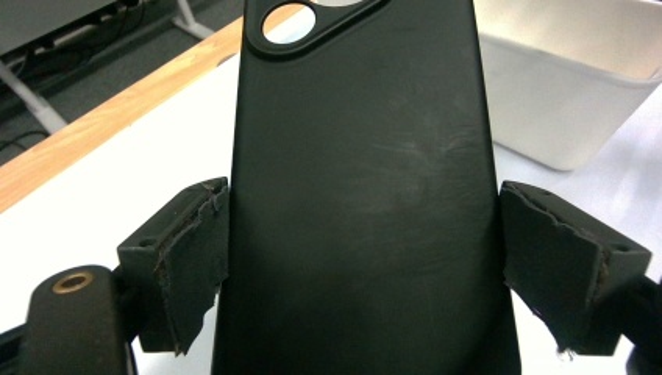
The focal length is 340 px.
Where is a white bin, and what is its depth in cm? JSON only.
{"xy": [573, 105], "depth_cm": 22.1}
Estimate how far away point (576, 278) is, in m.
0.06
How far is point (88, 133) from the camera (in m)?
0.38
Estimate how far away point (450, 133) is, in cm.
9.0
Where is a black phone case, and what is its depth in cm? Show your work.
Pixel: (366, 292)
Edge pixels: (231, 187), (495, 187)
Span in the image = 495 - 231 = 264 px
Actual span: about 6.7 cm
Distance = focal length * actual span / span in the image = 340 * 6.7 / 264 = 8.6 cm
